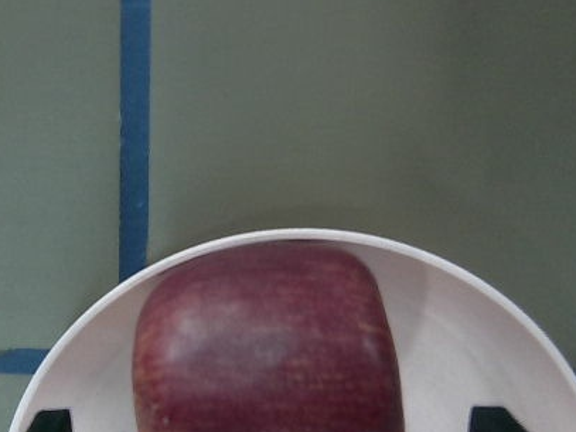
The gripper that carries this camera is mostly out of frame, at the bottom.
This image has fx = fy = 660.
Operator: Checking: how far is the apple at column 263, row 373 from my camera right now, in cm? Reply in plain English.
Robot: Around 14.9 cm.
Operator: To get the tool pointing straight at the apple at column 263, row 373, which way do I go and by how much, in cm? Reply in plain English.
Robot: Jog 0.2 cm to the left and 1.7 cm up.
